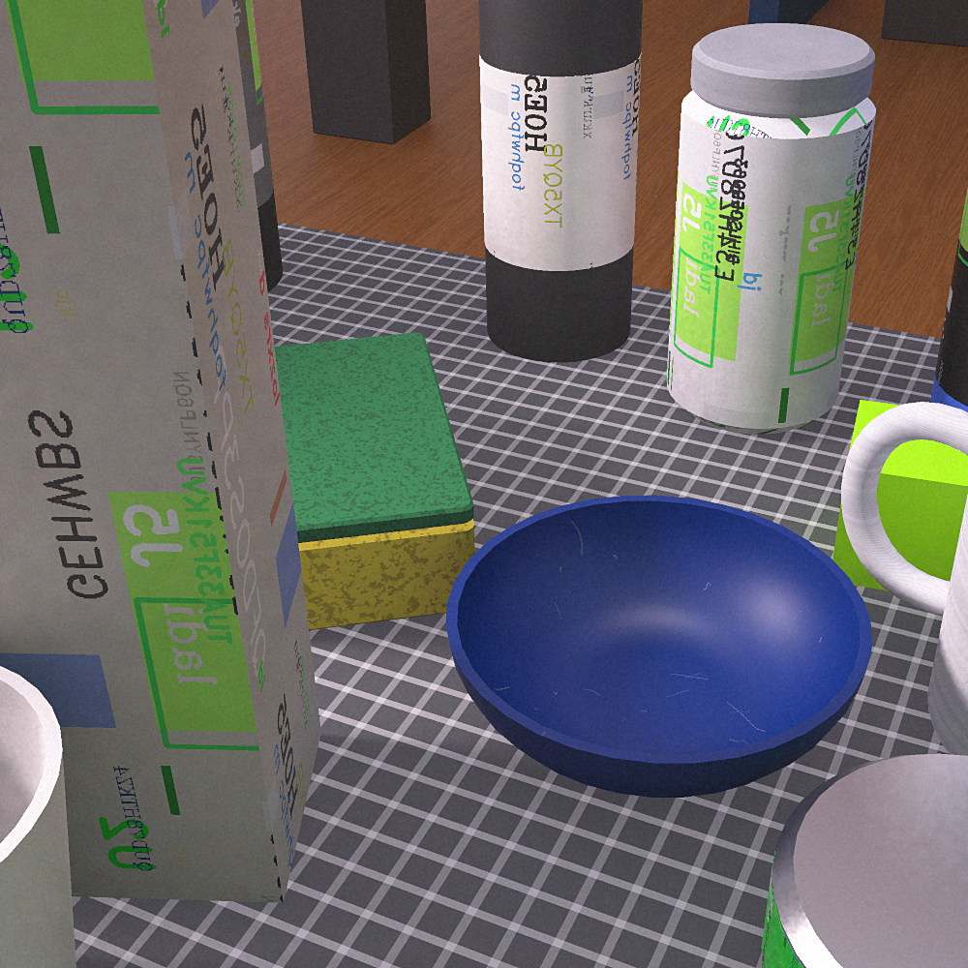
depth of the surface at (x=313, y=393)
I need it in m. Digits only. Answer: 0.459
Q: distance between the bowl at pixel (x=657, y=643) and the jar at pixel (x=768, y=223)? I need it in m. Digits only. Answer: 0.148
How much distance separates the camera from the surface at (x=878, y=821)? I need it in m. Digits only. Answer: 0.303
At what distance from the camera does the bowl at pixel (x=657, y=643) appear? I need it in m. Digits only. Answer: 0.402
Which one is more in the foreground, the surface at (x=140, y=733) or the surface at (x=567, y=644)? Answer: surface at (x=140, y=733)
From the camera's point of view, is the surface at (x=908, y=849) or the jar at pixel (x=768, y=223) farther away? Answer: jar at pixel (x=768, y=223)
